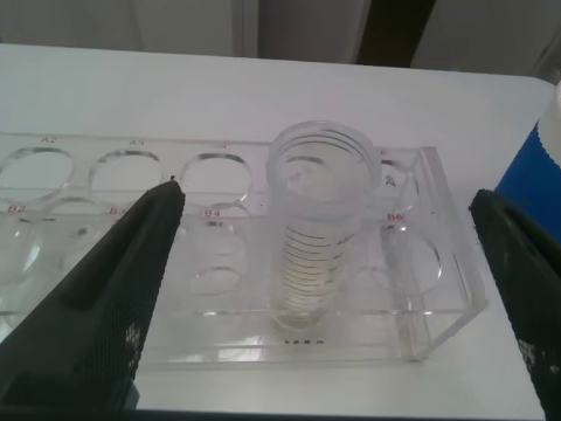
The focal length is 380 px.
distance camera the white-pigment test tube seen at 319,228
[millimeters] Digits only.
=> 109
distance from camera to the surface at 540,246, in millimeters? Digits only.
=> 91
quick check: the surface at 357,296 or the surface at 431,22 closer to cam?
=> surface at 357,296
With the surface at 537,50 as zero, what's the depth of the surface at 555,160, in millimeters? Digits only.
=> -992
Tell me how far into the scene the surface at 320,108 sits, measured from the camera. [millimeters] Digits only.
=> 289
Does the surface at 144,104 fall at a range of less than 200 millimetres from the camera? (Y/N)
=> N
